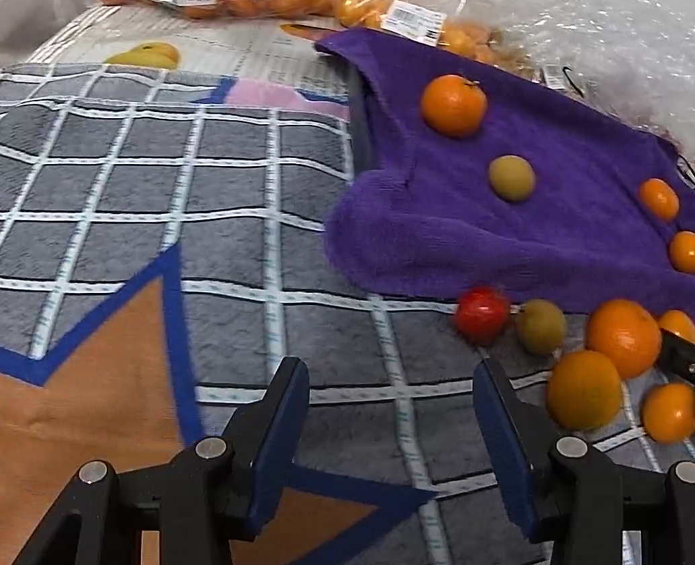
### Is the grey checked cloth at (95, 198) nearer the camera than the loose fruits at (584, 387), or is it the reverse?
loose fruits

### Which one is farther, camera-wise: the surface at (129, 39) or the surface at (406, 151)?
surface at (129, 39)

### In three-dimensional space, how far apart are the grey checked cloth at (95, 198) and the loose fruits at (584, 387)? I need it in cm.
21.7

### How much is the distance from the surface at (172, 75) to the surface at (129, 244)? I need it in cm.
14.1

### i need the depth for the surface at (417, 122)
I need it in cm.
25.1

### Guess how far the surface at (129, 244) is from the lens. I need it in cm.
14.8

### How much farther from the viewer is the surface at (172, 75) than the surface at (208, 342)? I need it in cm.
9.2

